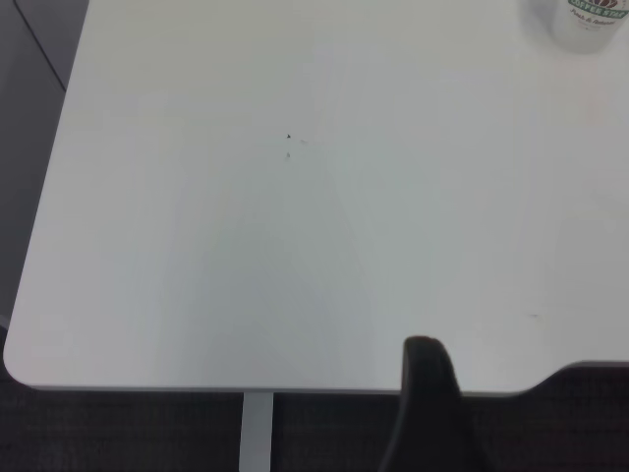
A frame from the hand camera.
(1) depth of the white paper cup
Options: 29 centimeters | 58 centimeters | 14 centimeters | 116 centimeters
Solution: 58 centimeters
